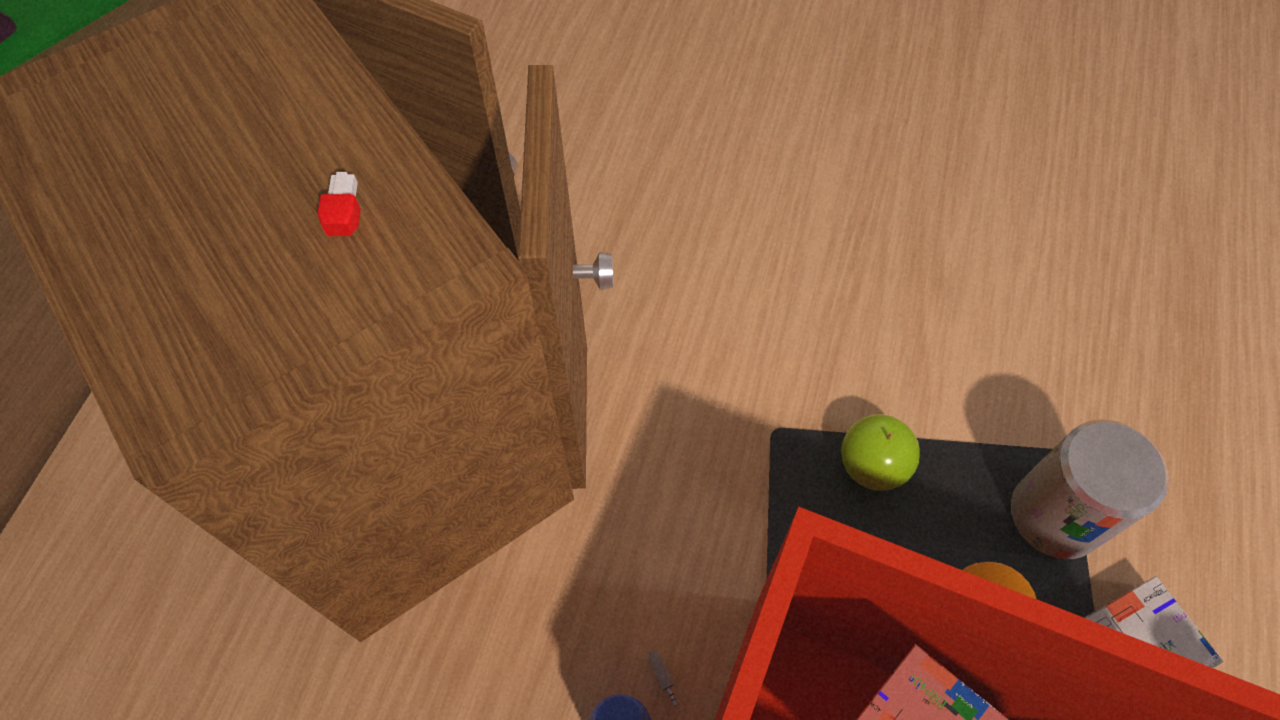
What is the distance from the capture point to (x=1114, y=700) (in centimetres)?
54.3

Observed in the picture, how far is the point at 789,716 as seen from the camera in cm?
67.4

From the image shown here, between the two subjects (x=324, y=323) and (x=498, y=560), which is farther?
(x=498, y=560)

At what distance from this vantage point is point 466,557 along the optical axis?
0.707 meters

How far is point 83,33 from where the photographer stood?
189.2 centimetres

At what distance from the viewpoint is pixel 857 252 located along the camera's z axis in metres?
0.869

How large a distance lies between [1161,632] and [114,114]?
765 millimetres

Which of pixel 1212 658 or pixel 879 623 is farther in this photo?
pixel 1212 658

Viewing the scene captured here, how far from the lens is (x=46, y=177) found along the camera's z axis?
48.9 centimetres

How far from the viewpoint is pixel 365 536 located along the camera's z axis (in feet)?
1.881

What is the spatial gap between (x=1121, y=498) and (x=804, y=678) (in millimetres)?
257

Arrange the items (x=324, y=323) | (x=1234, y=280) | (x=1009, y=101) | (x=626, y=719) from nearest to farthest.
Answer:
1. (x=324, y=323)
2. (x=626, y=719)
3. (x=1234, y=280)
4. (x=1009, y=101)

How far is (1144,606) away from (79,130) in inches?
30.08

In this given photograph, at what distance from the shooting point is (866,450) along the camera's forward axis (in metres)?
0.719

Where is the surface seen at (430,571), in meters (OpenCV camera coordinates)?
(-0.154, 0.156, 0.684)

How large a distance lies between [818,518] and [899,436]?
22.7 centimetres

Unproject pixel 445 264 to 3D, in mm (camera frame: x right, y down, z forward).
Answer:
(-97, -47, 461)
